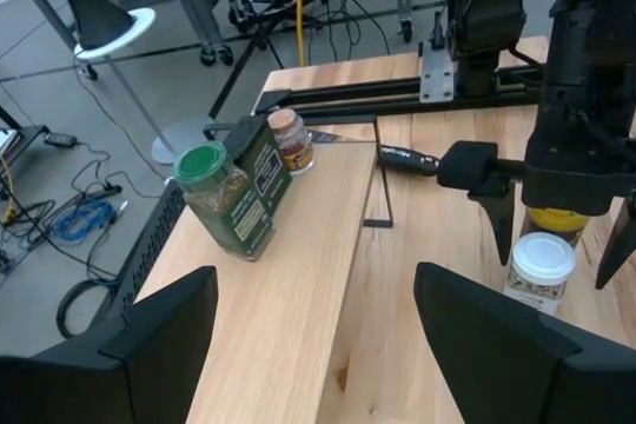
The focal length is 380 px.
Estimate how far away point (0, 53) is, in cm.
358.5
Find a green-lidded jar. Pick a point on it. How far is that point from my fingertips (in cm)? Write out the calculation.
Where the fingertips would meet: pixel (322, 282), depth ≈ 11.0 cm
Green-lidded jar: pixel (222, 198), depth ≈ 29.3 cm
Forward = object depth − fingertip depth = 29.3 − 11.0 = 18.3 cm
Right of the fingertips ≈ -6.0 cm
Down from the fingertips ≈ -3.3 cm
Total distance = √(forward² + right² + down²) = √(18.3² + (-6.0)² + (-3.3)²) = 19.5 cm
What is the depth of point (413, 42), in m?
2.169
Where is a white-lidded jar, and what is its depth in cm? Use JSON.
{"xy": [544, 258], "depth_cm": 31.3}
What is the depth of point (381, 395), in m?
0.385
